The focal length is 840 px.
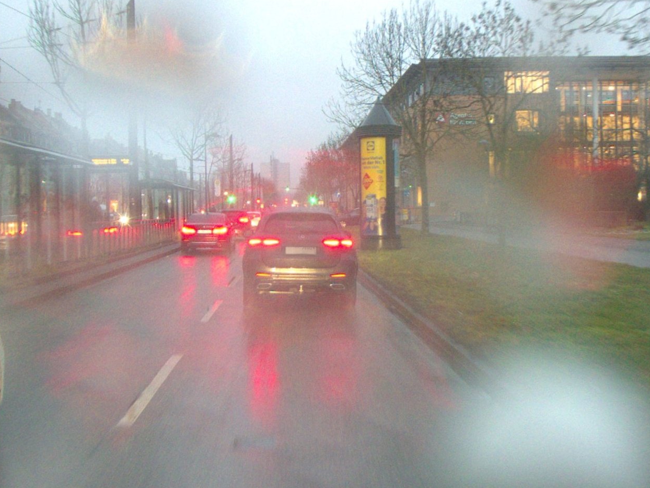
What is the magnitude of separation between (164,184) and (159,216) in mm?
1390

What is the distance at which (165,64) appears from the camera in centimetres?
3520

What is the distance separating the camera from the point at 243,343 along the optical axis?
505 inches

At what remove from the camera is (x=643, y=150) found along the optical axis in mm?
41814

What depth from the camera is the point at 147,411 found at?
670cm

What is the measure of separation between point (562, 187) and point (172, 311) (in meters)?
49.2

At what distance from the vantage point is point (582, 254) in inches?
834

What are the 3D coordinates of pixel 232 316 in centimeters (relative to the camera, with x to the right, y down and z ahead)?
(-139, 104, 1279)

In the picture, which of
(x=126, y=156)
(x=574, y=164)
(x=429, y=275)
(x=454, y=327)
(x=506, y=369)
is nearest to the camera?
(x=506, y=369)

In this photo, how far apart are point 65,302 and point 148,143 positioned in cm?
2176

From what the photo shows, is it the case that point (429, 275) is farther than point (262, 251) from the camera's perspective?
Yes

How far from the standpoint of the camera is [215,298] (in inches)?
502

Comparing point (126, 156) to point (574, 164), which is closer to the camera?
point (126, 156)

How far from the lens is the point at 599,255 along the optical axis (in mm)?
20549

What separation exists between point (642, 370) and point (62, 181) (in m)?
17.1

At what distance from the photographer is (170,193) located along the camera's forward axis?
37971mm

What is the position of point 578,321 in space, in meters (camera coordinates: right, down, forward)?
(3.12, 0.92, 10.39)

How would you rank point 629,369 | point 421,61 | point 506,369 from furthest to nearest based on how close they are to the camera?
1. point 421,61
2. point 506,369
3. point 629,369

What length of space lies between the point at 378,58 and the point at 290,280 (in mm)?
24532

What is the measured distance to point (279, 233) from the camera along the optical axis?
1289 centimetres

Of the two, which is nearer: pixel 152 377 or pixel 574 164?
pixel 152 377

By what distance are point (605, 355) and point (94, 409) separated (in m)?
4.58

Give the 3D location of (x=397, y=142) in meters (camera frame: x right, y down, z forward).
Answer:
(2.67, -3.56, 30.77)
